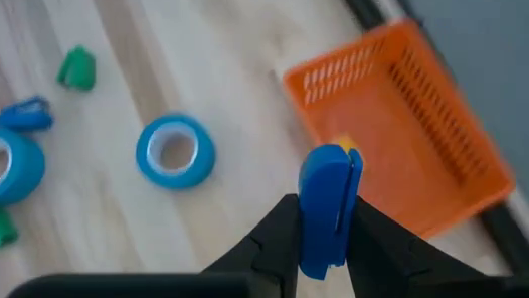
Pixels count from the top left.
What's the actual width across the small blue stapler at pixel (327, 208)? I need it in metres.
I'd estimate 0.015 m.
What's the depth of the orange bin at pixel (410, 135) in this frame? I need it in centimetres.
Roughly 29.1 cm.
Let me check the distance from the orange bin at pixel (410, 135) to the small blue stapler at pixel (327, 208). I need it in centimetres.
Approximately 22.3 cm.
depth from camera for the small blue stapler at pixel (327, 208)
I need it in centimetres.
9.2 cm, roughly.
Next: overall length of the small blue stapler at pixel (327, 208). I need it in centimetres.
About 4.2 cm, I think.
